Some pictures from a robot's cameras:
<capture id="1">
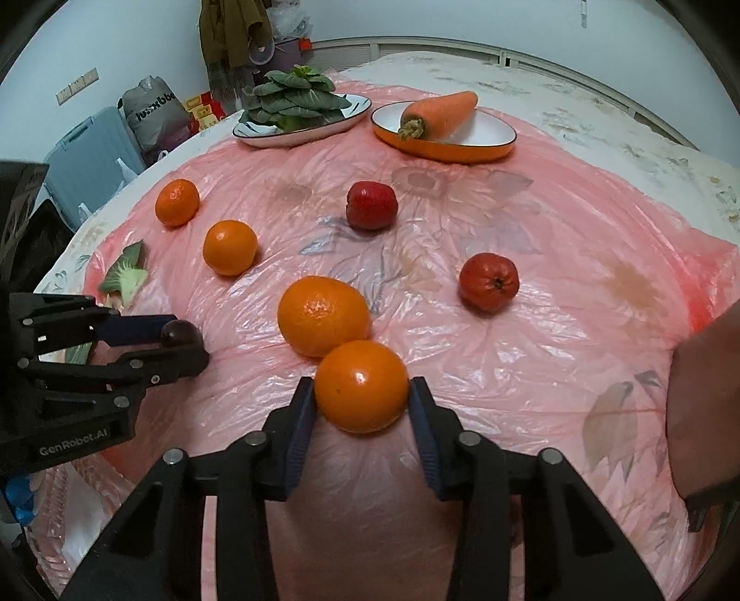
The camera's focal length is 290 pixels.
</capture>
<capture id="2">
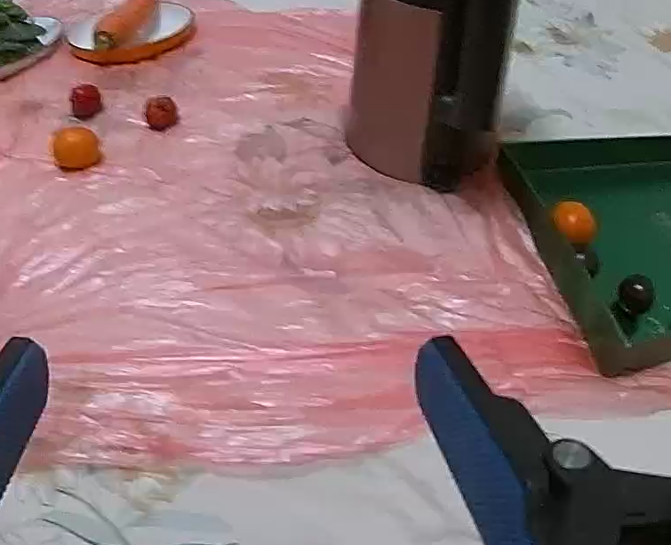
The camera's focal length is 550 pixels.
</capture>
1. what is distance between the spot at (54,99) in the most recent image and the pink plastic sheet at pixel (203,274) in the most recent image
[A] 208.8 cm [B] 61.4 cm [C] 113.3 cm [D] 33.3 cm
D
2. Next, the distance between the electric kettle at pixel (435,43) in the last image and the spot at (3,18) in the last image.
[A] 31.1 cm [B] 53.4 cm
B
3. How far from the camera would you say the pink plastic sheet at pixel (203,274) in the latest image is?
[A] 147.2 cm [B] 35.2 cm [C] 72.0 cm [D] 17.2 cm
B
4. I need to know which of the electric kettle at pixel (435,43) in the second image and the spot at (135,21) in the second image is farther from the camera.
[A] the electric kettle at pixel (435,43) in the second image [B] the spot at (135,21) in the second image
B
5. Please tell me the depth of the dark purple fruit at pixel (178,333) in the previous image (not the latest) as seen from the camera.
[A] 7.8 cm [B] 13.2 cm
B
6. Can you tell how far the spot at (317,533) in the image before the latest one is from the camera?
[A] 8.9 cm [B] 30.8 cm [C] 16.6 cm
A
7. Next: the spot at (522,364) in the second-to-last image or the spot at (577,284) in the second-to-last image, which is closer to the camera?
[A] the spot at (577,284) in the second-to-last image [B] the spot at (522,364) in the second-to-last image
B
